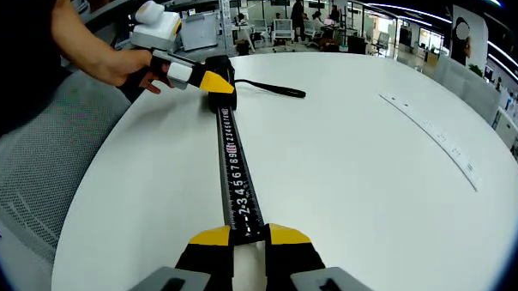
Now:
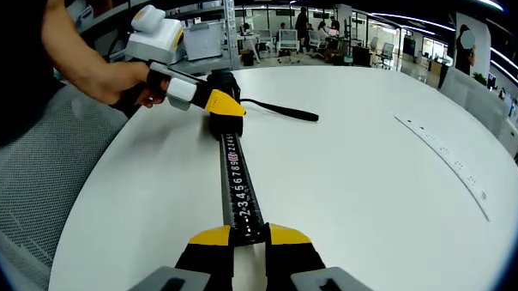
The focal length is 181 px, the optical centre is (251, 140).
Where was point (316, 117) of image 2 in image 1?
[305, 94]
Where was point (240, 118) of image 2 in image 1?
[233, 94]
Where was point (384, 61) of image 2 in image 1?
[380, 50]
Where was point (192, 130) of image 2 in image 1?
[192, 106]
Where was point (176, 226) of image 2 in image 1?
[179, 180]
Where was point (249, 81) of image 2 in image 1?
[245, 65]
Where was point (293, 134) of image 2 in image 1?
[281, 107]
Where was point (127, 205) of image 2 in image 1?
[134, 170]
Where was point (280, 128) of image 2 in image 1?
[270, 103]
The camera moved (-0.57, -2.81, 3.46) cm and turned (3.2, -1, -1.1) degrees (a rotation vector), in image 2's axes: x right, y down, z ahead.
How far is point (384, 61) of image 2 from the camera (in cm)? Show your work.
Same point in image 1: (380, 50)
Lens distortion: too large to triangulate
Estimated depth ≈ 388.6 cm
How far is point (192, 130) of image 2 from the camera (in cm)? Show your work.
Same point in image 1: (192, 106)
Lens distortion: small
Without the rotation = (192, 106) rotated by (-3.2, 1, 1.1) degrees = (197, 115)
Parallax in y = 115 - 130 = -15 px
Pixels from centre = 115 - 140 = -25 px
Depth = (focal length · move down - pixels from centre · move ahead) / parallax = (181 · (-2.81) - (-25) · 3.46) / (-15) = (-508.61 - (-86.5)) / (-15) = -422.11 / (-15) = 28.1 cm
